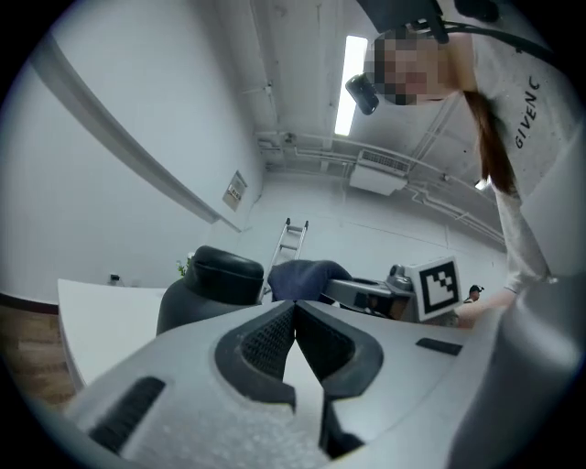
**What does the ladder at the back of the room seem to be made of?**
It looks like it's made of metal, probably aluminium.

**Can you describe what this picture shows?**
A wide-angle view from a gripper shows its dark jaws in front of a white-walled room, with a person in a light top leaning in on the right, a ladder at the back and a long ceiling light overhead.

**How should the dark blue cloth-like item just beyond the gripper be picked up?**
Close the jaws gently on a fold of it and lift slowly so it doesn't snag.

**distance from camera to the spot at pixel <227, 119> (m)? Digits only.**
1.45

